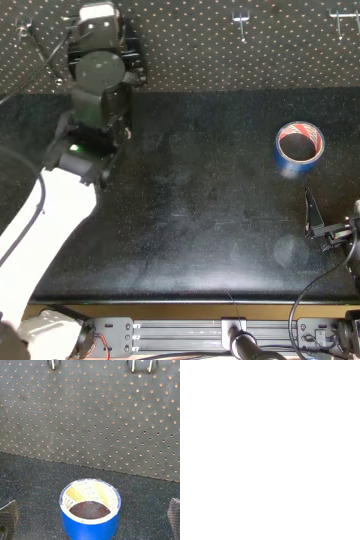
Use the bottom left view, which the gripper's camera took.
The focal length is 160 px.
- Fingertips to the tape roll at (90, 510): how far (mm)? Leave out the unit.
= 199
